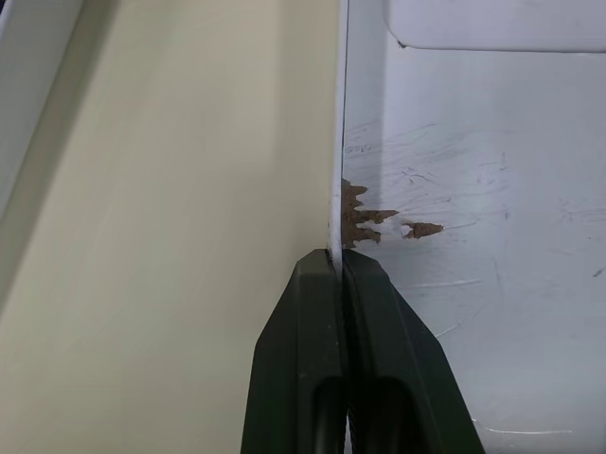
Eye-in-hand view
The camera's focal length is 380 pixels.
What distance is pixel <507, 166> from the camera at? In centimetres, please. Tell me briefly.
In this image, the depth of pixel <507, 166> is roughly 10.8 cm.
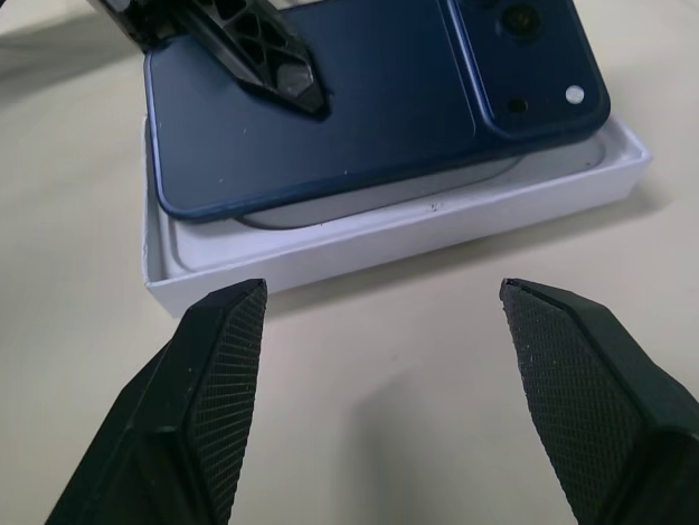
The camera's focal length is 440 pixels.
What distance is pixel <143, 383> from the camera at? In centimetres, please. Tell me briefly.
In this image, the depth of pixel <143, 383> is roughly 6.3 cm.
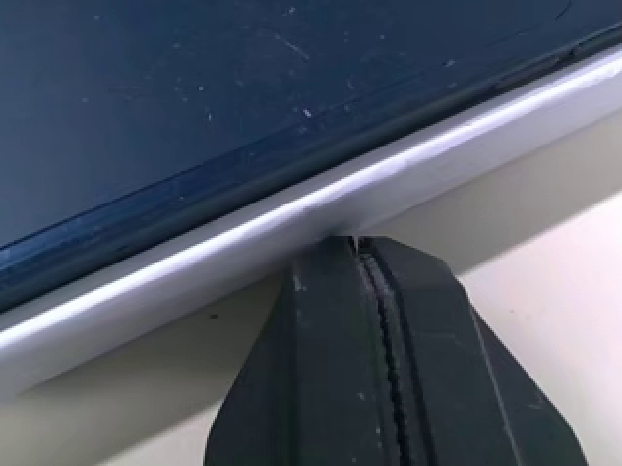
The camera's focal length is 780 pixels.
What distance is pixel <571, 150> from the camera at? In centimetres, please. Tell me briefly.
In this image, the depth of pixel <571, 150> is roughly 12.3 cm.
